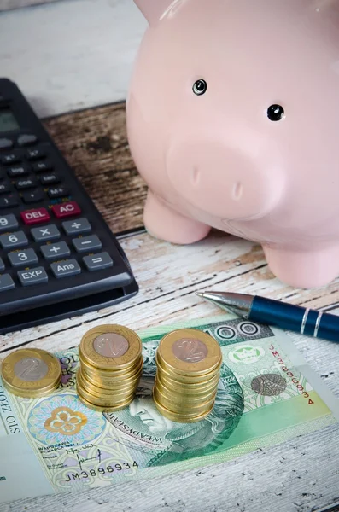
### What's the grasp width for the gold colored coin near (189, 352)?
0.022 m

### Quick one: depth of the gold colored coin near (189, 352)?
0.411 m

